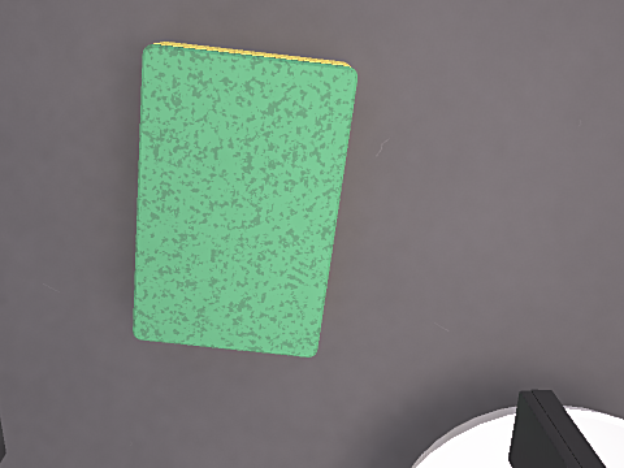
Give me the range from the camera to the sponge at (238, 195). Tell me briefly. 22.3 cm, roughly.
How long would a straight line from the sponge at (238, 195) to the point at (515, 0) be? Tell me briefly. Roughly 12.3 cm.
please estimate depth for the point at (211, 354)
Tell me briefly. Looks like 27.5 cm.
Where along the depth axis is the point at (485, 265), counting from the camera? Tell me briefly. Depth: 26.5 cm.
